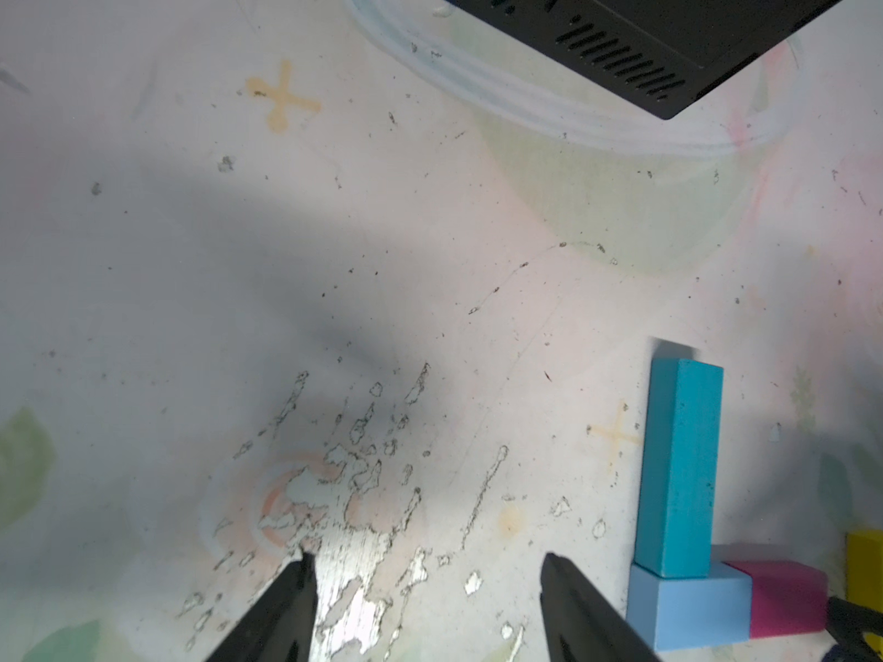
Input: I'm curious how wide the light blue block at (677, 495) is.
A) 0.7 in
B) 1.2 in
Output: B
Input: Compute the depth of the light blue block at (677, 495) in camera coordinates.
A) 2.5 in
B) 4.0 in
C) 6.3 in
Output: C
